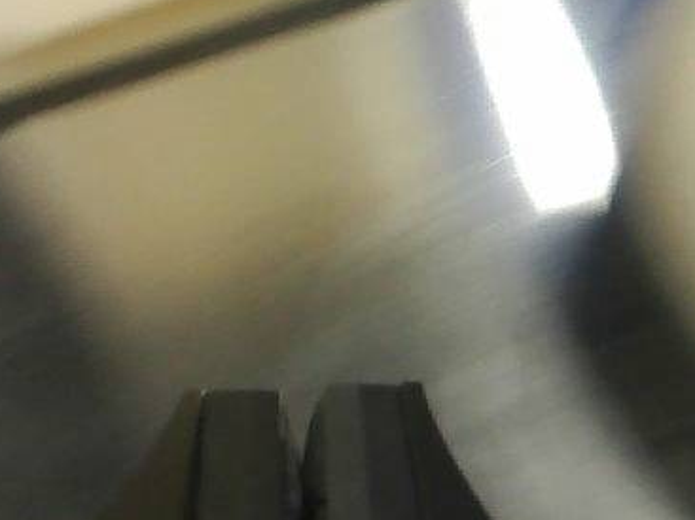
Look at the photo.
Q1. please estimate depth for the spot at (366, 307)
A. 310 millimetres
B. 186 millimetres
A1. A

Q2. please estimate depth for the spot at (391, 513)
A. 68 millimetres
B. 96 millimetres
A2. B

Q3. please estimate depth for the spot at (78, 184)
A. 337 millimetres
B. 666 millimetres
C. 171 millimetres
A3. A

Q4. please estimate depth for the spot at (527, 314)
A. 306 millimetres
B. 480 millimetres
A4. A

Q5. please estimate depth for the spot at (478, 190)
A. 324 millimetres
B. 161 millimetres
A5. A

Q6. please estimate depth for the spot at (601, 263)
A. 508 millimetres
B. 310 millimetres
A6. B

